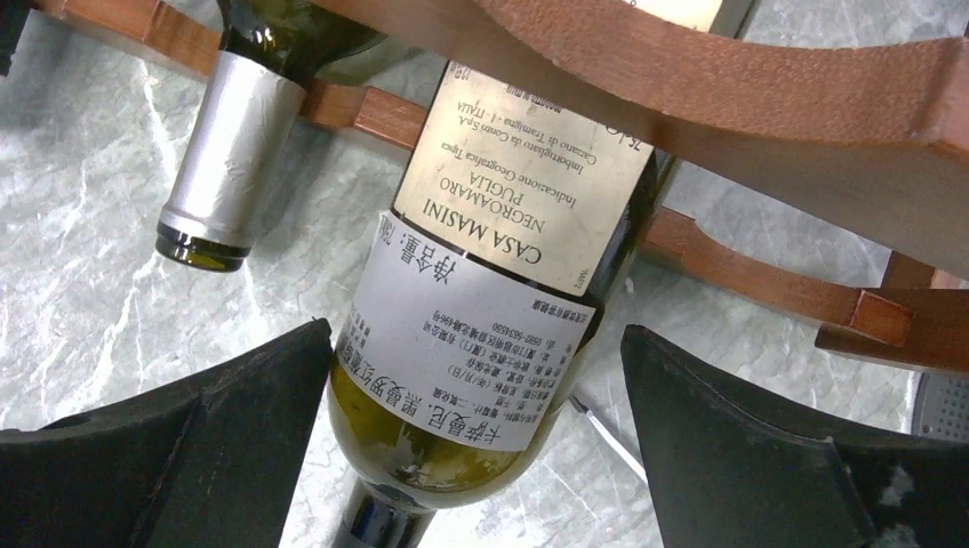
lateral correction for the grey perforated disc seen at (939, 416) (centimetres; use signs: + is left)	-21.1
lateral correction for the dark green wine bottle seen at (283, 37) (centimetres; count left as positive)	6.0
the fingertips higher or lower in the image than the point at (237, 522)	higher
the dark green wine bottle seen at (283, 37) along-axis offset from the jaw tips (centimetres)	7.4
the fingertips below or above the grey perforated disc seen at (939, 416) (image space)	above
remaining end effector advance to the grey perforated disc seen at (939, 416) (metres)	0.014
